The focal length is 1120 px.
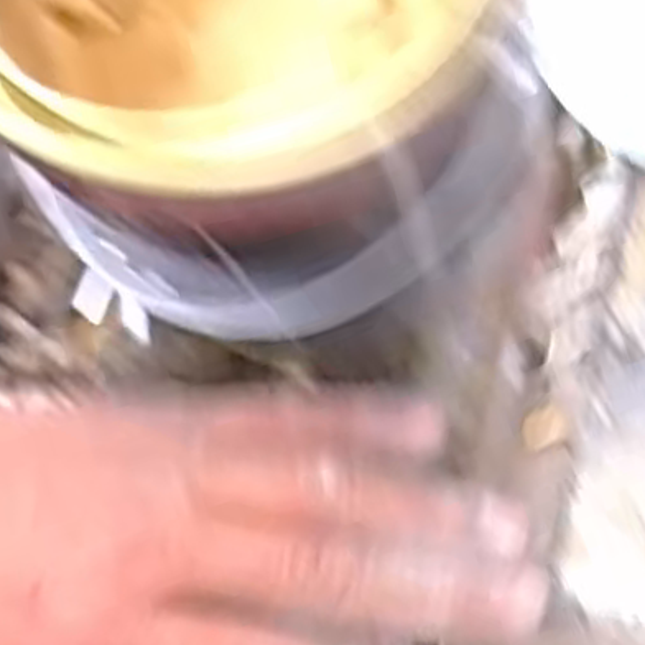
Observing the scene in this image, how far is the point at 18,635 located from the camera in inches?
11.11

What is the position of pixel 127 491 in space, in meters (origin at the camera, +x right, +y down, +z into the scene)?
(-0.049, 0.043, 0.298)

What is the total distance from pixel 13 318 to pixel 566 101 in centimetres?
21.5

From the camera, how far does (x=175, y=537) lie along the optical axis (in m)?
0.291

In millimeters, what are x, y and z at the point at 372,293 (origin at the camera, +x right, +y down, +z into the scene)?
(14, -8, 313)

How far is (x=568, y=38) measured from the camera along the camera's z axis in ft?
1.271

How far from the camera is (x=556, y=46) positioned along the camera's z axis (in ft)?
1.261

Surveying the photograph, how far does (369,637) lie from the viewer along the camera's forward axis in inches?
11.57

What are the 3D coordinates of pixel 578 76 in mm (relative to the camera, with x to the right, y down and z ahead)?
(90, -87, 387)

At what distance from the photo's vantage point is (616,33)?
39.5cm

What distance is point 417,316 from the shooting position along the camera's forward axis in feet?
1.267

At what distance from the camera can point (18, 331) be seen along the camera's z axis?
42.6 cm

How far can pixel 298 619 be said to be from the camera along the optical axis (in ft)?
0.958
